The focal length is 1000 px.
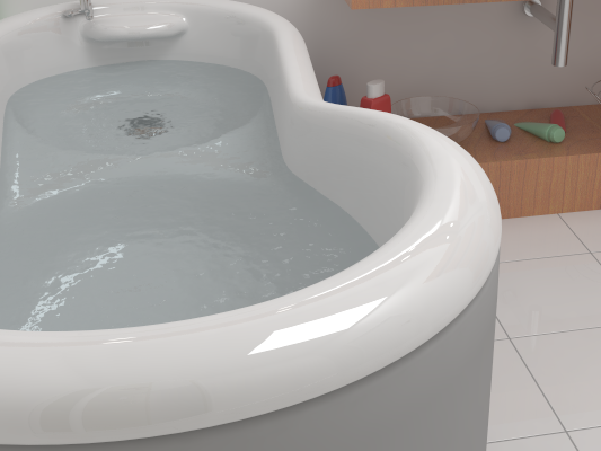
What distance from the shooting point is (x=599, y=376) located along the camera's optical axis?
6.62ft

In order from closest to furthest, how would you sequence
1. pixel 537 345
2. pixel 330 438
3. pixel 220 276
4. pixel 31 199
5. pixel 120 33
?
pixel 330 438, pixel 220 276, pixel 31 199, pixel 537 345, pixel 120 33

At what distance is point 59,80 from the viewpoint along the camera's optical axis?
7.99 ft

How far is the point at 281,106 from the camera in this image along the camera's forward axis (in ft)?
6.65

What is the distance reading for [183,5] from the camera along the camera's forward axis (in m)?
2.53

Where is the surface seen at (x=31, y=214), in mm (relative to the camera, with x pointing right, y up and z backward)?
(-465, 17, -1788)

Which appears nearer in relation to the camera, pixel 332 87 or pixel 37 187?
pixel 37 187

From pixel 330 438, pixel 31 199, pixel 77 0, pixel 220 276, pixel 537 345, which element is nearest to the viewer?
pixel 330 438

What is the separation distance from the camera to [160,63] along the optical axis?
254cm

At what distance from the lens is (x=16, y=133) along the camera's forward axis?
6.94 ft

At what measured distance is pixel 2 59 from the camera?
231 centimetres

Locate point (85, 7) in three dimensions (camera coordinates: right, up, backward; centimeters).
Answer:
(-49, 50, -241)

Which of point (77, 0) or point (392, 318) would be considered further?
point (77, 0)

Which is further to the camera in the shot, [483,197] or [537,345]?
[537,345]

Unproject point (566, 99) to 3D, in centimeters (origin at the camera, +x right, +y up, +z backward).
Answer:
(79, 37, -294)

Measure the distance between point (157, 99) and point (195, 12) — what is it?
34 centimetres

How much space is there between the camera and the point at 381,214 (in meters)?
1.61

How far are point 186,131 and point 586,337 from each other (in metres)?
0.97

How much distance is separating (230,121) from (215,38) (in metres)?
0.42

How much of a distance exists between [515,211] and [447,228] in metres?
1.51

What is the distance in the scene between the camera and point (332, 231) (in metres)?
1.69

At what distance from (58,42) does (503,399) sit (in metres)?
1.35

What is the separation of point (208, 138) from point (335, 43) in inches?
31.4
